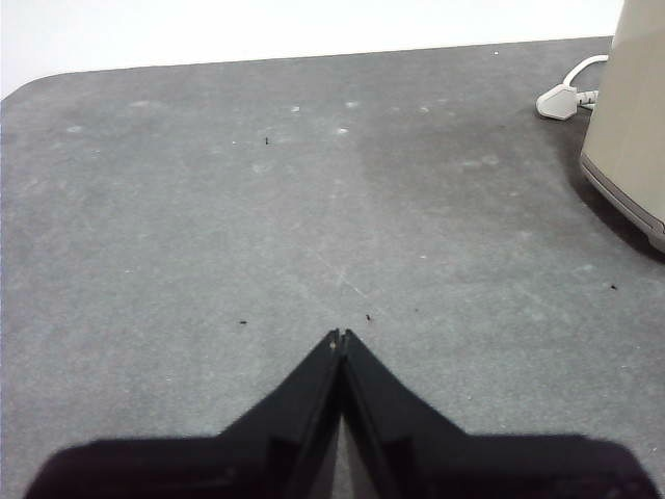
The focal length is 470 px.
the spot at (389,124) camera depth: 48 cm
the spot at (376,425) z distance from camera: 8 cm
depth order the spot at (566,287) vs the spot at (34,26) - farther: the spot at (34,26)
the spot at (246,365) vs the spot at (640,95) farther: the spot at (640,95)
